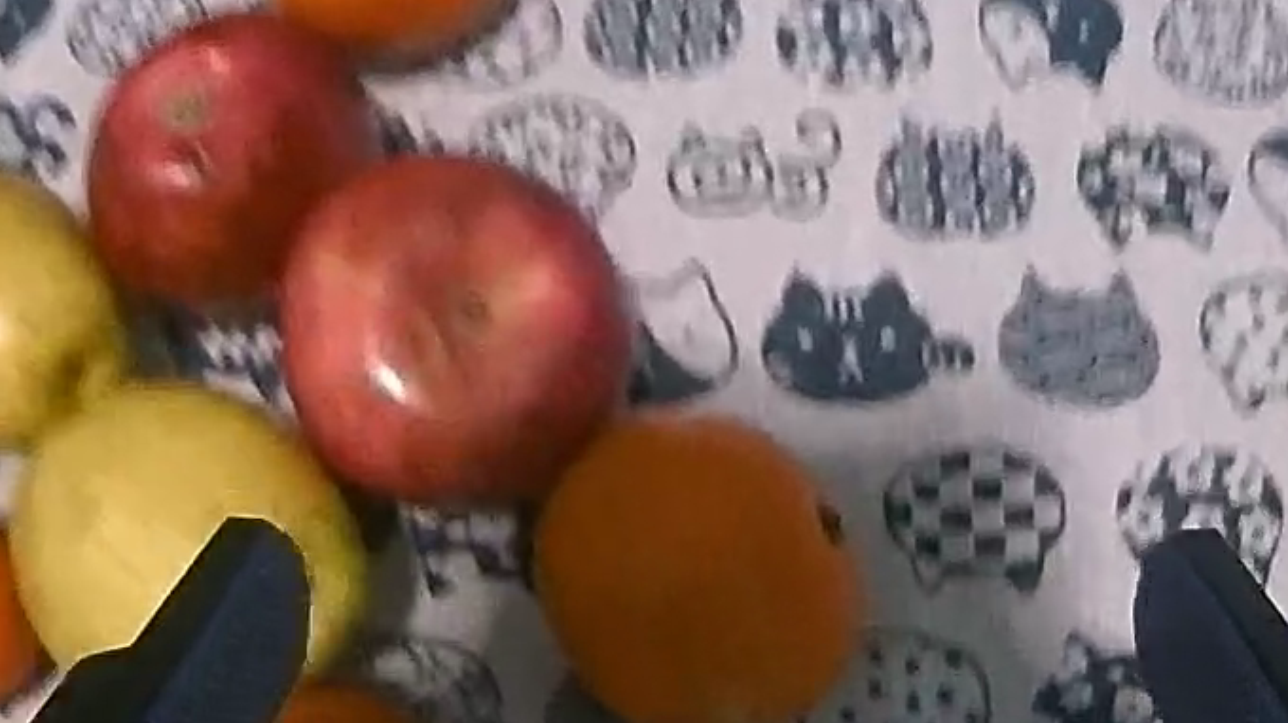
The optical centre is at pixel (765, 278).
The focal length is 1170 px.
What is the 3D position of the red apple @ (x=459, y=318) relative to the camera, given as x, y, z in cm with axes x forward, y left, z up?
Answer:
(21.1, 4.8, -1.6)
